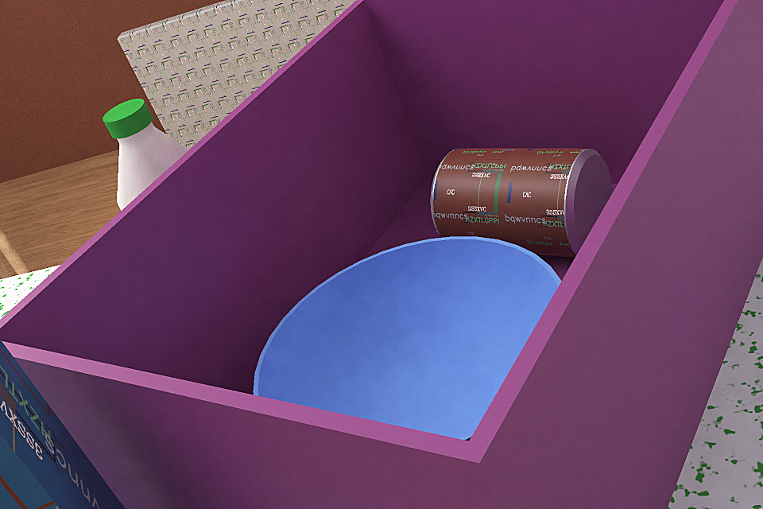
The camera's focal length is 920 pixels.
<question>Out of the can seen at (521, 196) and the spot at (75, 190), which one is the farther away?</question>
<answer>The spot at (75, 190).</answer>
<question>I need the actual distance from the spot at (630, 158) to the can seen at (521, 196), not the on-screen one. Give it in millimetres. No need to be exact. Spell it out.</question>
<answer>One hundred sixteen millimetres.</answer>
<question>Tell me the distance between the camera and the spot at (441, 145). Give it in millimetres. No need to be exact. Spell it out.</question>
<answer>Seven hundred sixty-six millimetres.</answer>
